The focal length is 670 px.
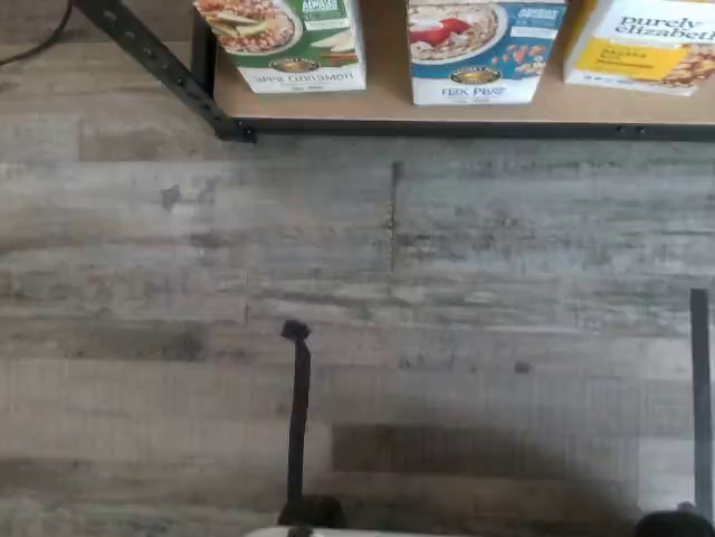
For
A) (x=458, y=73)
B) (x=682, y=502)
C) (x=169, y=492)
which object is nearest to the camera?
(x=458, y=73)

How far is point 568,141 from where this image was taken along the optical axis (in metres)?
0.798

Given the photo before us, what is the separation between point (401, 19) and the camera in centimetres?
74.5

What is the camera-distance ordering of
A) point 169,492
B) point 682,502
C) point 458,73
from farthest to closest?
point 169,492, point 682,502, point 458,73

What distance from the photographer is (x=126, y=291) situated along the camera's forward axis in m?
0.847

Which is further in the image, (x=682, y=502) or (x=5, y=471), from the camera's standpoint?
(x=5, y=471)

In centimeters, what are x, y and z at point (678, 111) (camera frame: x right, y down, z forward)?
(32.9, -17.9, 71.6)

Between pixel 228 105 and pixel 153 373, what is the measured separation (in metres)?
0.338

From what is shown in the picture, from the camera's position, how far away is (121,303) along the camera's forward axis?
84.7cm

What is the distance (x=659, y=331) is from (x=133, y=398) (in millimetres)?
632

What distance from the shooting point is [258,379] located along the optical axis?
823 mm

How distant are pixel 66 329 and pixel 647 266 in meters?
0.708

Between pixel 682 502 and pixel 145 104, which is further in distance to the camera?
pixel 145 104

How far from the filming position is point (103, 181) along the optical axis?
86.0 centimetres

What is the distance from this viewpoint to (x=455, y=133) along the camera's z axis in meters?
0.794

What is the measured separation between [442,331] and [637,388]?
0.748ft

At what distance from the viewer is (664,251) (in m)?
0.779

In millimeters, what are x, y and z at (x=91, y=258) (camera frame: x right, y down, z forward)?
(-348, -28, 855)

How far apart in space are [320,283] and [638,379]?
0.385 m

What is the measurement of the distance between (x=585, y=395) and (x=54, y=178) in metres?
0.708

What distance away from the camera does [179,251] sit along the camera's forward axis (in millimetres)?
842

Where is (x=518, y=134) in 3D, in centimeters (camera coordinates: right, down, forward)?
(17.6, -16.9, 78.5)

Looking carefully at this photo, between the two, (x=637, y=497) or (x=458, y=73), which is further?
(x=637, y=497)
